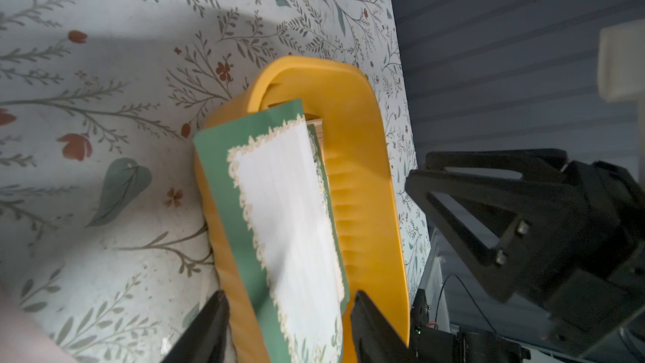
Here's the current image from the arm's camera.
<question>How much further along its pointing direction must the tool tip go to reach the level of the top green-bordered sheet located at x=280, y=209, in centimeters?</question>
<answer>2.9 centimeters</answer>
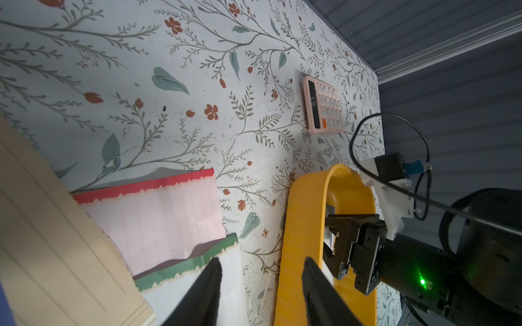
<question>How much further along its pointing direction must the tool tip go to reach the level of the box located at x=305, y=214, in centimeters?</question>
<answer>10.2 centimeters</answer>
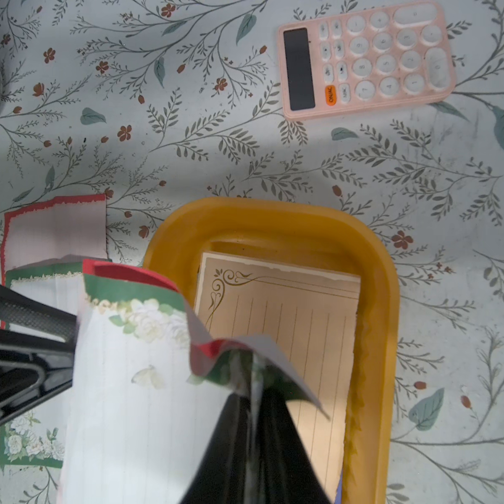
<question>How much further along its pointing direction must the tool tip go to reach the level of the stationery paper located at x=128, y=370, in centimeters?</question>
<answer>1.7 centimeters</answer>
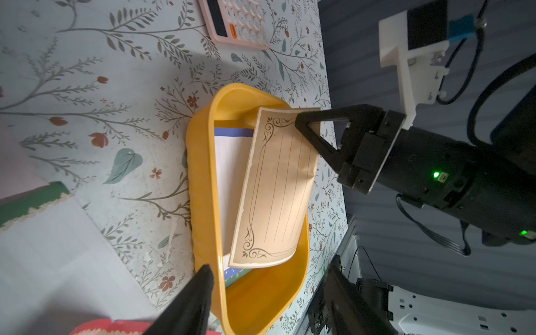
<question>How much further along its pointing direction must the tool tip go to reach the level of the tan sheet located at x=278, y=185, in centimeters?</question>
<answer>12.3 centimeters</answer>
